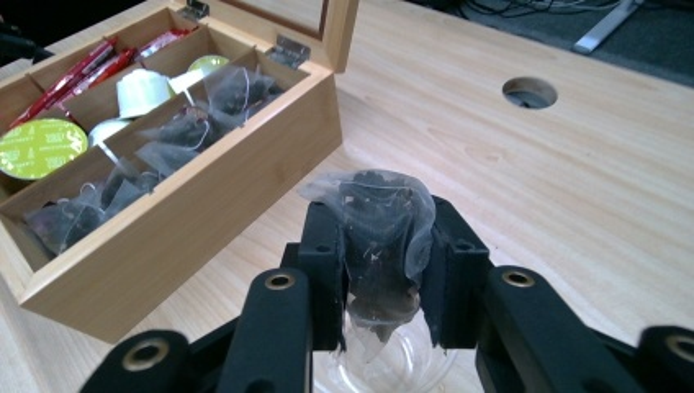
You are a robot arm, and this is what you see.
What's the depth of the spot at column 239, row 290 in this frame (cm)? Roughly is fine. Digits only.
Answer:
25
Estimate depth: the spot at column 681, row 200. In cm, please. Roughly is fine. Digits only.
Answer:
26
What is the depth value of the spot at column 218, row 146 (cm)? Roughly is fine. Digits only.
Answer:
23
